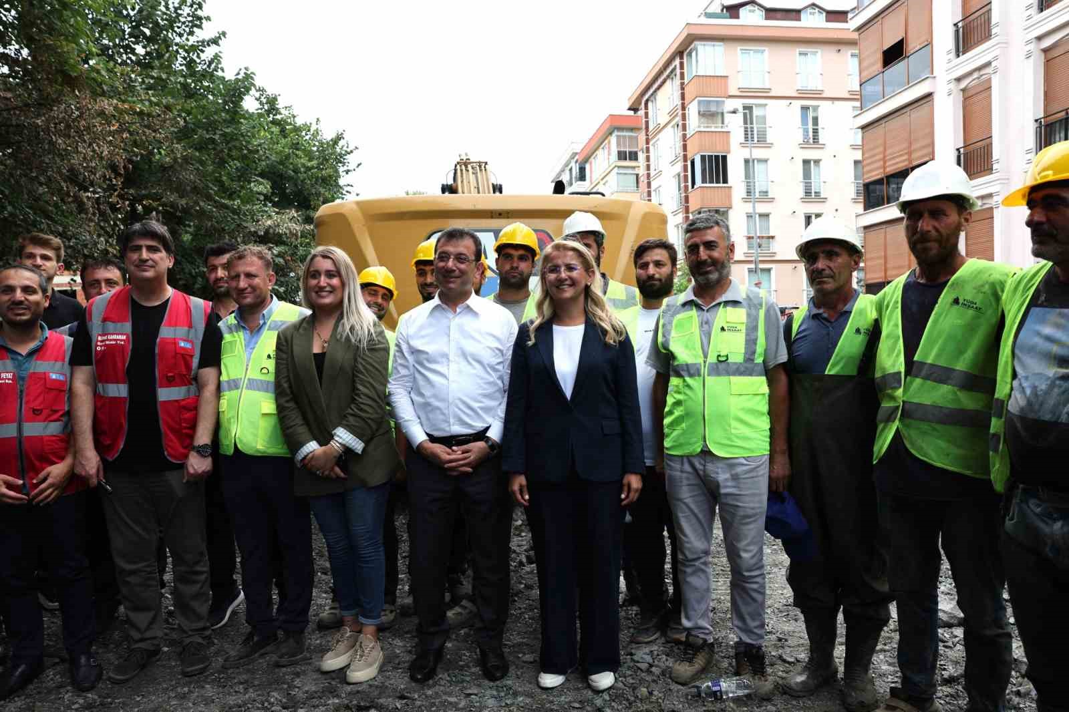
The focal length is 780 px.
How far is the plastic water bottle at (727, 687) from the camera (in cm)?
356.8
